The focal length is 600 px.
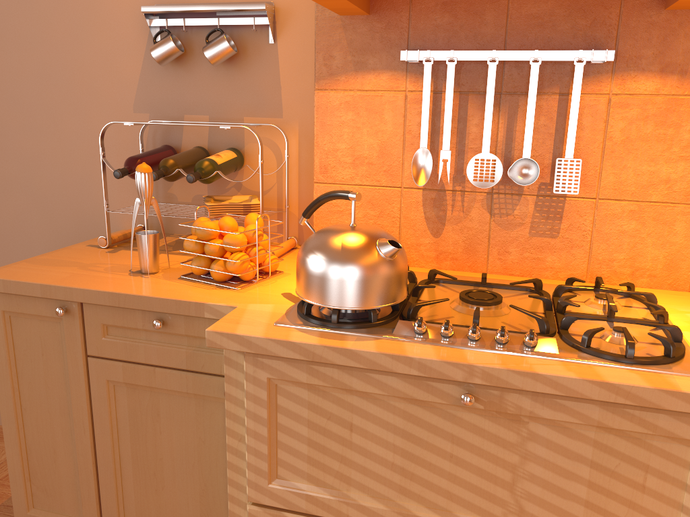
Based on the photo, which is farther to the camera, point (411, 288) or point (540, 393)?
point (411, 288)

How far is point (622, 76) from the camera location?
144cm

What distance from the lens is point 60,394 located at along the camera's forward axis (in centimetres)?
157

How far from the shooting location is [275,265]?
157cm

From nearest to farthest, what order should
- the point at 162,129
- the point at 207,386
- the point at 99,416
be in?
the point at 207,386, the point at 99,416, the point at 162,129

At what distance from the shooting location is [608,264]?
1544mm

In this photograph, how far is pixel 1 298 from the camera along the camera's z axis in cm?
153

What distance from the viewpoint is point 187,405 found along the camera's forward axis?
1465 mm

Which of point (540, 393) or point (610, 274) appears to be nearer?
point (540, 393)

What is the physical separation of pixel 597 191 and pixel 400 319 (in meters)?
0.65

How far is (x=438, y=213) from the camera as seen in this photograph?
1.63 metres

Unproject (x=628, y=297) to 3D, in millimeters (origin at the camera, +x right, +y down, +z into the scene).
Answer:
(680, 93, 1433)

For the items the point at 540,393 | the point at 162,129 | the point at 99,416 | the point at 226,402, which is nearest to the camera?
the point at 540,393

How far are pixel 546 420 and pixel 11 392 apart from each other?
1.36 meters

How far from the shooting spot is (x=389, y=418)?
115 centimetres

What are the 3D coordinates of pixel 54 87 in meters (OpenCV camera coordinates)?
(-0.99, -0.58, 2.03)

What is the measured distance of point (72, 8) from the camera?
6.38ft

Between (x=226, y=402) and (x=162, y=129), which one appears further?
(x=162, y=129)

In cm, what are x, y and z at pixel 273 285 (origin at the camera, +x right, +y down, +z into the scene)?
(-18, 7, 149)

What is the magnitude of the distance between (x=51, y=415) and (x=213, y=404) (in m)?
0.49

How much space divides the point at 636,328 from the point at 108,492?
53.8 inches

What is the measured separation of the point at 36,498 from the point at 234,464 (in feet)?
2.53

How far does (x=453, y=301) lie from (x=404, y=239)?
0.36m
